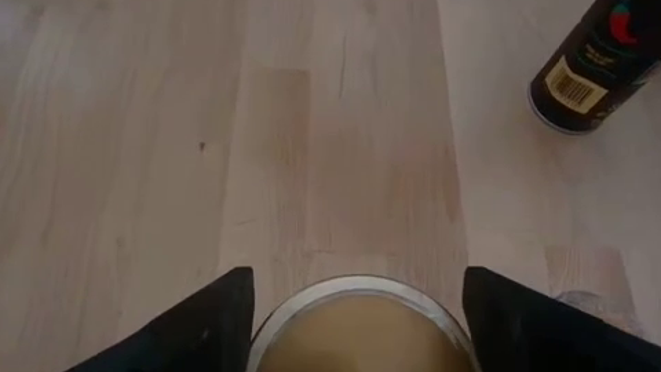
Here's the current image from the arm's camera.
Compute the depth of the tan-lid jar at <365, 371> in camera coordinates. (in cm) 10.0
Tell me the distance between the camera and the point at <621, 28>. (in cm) 21.5
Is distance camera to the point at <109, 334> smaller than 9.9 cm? no
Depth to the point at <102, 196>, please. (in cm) 22.9
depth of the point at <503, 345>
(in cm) 8.6
